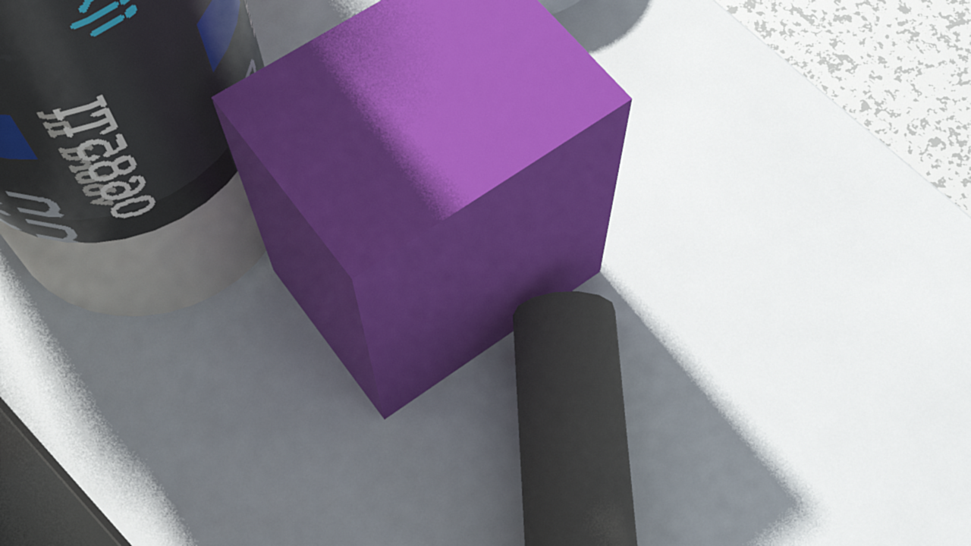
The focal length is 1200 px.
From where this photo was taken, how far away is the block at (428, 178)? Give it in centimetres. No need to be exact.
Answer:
23
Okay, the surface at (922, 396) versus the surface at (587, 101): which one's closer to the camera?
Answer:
surface at (587, 101)
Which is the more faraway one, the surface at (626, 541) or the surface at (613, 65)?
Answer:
surface at (613, 65)
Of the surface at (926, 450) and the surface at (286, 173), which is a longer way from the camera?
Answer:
surface at (926, 450)
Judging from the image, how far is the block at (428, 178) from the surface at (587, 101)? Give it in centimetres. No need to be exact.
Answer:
4
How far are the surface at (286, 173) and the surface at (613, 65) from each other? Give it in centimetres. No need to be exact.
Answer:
14
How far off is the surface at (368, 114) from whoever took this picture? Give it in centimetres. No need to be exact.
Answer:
24
